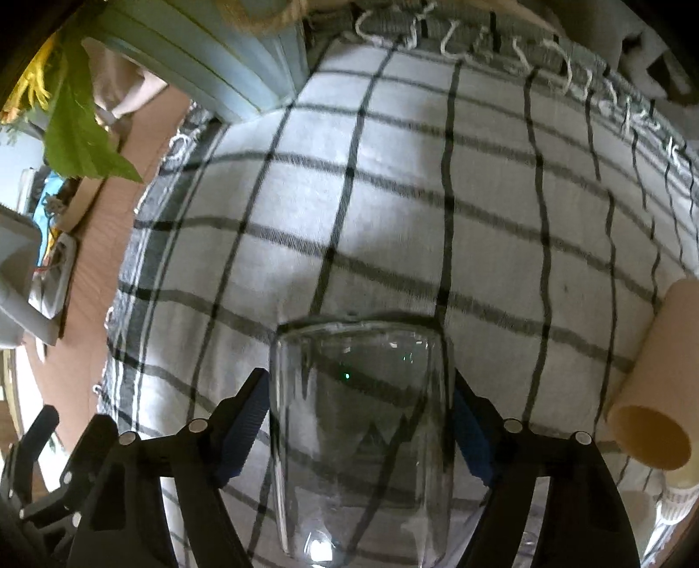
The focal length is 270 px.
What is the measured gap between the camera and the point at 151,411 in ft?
0.459

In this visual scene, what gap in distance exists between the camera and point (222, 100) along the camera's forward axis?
0.461ft

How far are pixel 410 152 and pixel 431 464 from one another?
0.547 feet

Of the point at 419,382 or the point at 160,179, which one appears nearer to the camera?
the point at 419,382

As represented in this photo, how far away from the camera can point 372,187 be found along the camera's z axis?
0.139 m

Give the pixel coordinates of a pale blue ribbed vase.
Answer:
(210, 48)

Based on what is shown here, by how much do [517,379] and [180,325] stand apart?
0.638ft

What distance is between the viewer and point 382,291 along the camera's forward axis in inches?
5.08

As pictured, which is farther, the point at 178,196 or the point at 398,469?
the point at 178,196

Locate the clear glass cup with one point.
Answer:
(361, 441)

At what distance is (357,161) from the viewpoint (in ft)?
0.470

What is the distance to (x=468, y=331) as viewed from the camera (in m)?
0.119

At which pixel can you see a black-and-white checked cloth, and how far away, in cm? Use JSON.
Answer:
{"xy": [437, 210], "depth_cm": 13.1}

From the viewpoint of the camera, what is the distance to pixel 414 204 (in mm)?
133

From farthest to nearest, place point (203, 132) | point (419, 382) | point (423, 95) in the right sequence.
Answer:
point (203, 132), point (423, 95), point (419, 382)

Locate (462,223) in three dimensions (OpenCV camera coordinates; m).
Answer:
(0.056, -0.040, 0.128)

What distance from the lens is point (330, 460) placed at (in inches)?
4.25

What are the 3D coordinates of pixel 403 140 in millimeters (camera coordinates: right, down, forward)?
(30, -97, 141)

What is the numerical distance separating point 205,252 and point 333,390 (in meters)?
0.116

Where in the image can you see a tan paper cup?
(655, 385)

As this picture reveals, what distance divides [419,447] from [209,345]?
0.124m
